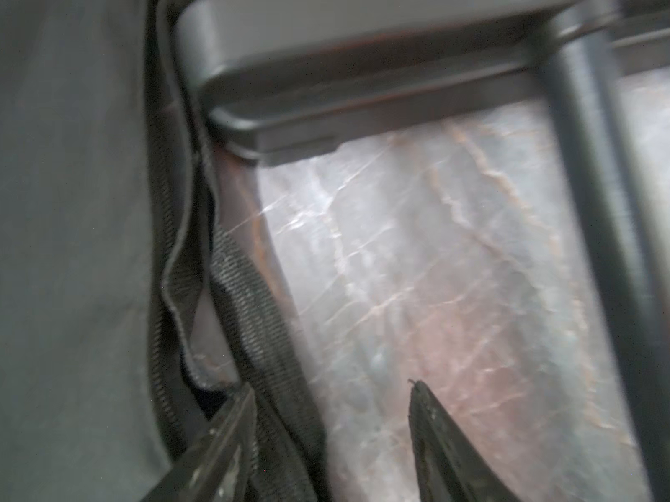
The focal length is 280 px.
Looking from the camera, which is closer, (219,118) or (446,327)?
(219,118)

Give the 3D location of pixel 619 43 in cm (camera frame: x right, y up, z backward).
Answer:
(8.9, 6.1, -9.0)

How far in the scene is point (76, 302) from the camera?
0.310ft

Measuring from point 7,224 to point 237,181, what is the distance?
0.078 metres

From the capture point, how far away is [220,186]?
4.03 inches

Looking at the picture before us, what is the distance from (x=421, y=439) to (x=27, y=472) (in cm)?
12.8

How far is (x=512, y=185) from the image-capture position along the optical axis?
0.115m

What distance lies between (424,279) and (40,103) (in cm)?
15.0

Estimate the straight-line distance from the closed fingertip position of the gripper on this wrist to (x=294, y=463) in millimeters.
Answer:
23

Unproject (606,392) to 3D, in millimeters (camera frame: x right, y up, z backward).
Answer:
(106, -52, -116)

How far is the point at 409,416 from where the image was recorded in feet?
0.327

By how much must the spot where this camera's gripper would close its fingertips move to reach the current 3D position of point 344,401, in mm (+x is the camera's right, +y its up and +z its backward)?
(6, -4, -10)

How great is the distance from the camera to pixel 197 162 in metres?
0.096

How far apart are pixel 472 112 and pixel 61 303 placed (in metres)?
0.165

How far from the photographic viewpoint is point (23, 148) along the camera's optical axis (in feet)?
0.305

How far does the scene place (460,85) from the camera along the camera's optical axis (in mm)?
92

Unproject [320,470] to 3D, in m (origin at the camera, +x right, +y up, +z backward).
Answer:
(-0.005, -0.073, -0.103)

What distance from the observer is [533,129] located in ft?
0.384

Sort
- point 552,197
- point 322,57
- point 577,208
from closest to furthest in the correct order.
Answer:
point 322,57
point 577,208
point 552,197

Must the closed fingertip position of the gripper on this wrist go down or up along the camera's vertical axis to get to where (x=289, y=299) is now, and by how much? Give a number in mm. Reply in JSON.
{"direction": "up", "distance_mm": 31}

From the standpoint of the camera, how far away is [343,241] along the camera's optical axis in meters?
0.108

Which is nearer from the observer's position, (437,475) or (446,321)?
(437,475)

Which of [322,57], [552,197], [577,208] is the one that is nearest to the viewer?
[322,57]

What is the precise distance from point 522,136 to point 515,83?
24 millimetres

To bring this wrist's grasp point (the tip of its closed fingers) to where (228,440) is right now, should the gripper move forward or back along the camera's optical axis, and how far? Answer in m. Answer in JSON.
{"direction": "back", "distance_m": 0.022}

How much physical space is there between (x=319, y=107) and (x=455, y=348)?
3.72 inches

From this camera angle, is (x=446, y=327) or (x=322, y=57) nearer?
(x=322, y=57)
